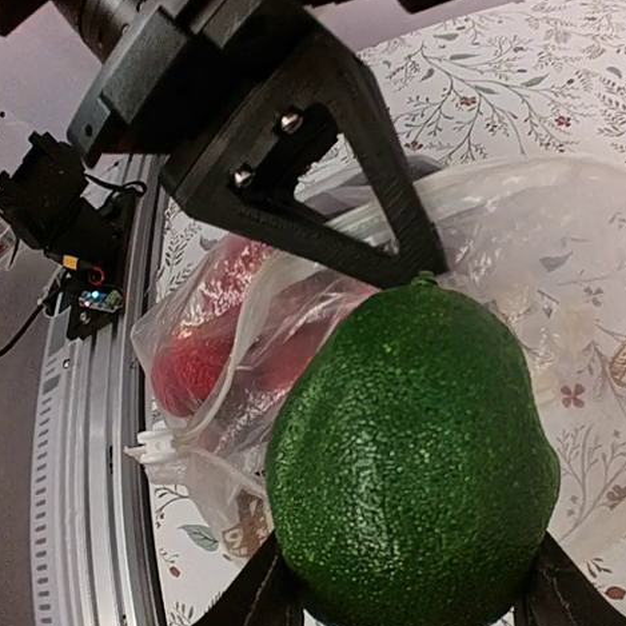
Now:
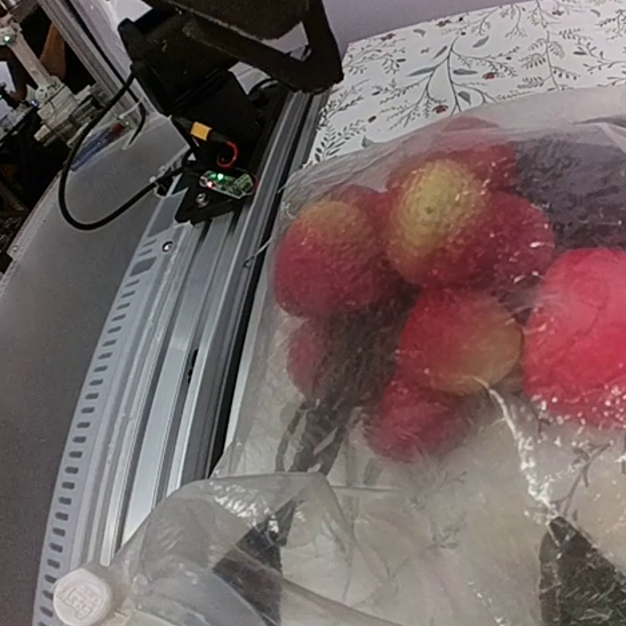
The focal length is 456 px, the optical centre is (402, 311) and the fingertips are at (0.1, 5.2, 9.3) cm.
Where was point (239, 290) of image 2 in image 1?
[132, 389]
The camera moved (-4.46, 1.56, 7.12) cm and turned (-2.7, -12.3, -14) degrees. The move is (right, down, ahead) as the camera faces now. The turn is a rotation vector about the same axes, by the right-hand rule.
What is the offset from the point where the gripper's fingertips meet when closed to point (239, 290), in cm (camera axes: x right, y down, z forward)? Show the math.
Match in image 1: (132, 389)
Lens distortion: too large to triangulate
Depth by eye: about 28.0 cm
Right of the camera: about -10.5 cm
Down from the camera: about -1.3 cm
Offset = (right, down, depth) - fingertips = (-10.5, -1.3, 28.0) - (0.1, 5.2, 9.3) = (-10.6, -6.5, 18.7) cm
Between the fingers? no
